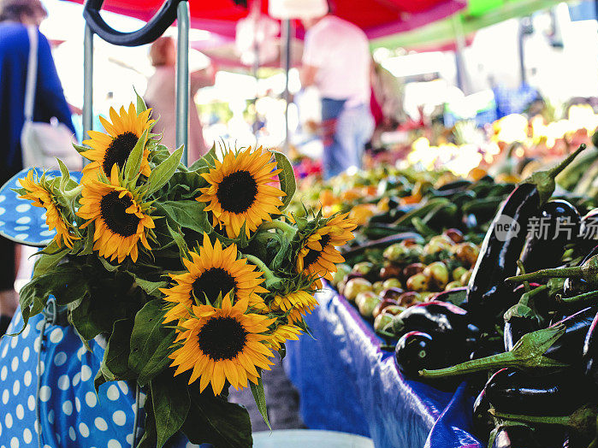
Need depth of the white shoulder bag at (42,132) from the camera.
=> Approx. 4076 mm
